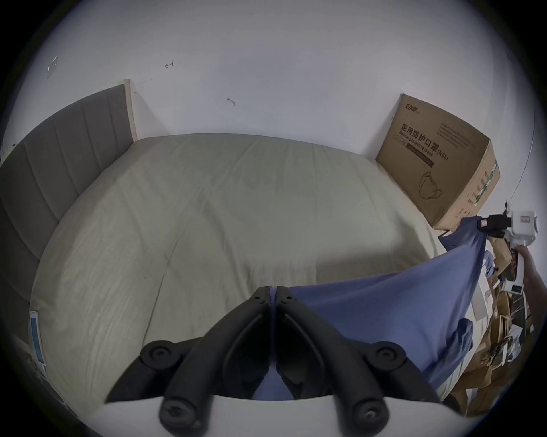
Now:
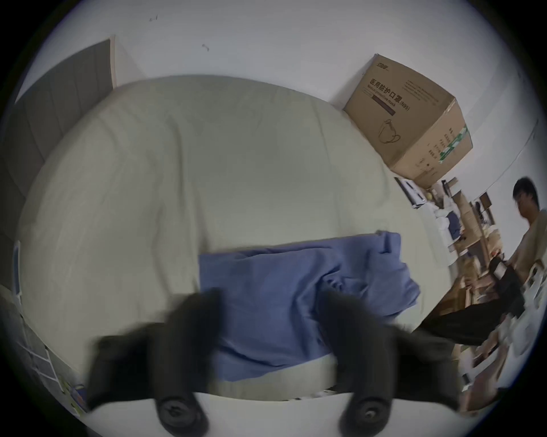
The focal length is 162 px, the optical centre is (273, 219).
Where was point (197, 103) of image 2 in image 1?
[235, 181]
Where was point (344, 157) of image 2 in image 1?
[400, 237]
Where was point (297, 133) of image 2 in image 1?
[354, 217]
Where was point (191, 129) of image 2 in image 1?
[239, 230]
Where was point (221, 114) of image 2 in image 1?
[269, 200]
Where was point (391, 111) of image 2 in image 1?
[430, 162]
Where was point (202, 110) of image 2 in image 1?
[245, 194]
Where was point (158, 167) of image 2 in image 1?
[210, 297]
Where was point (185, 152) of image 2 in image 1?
[240, 272]
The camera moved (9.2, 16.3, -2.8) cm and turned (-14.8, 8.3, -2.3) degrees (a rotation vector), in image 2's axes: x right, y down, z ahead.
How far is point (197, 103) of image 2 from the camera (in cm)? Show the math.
In image 1: (235, 181)
Lens distortion: too large to triangulate
Estimated depth: about 40.5 cm
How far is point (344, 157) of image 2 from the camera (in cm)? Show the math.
In image 1: (400, 237)
Lens distortion: too large to triangulate
Estimated depth: about 47.8 cm
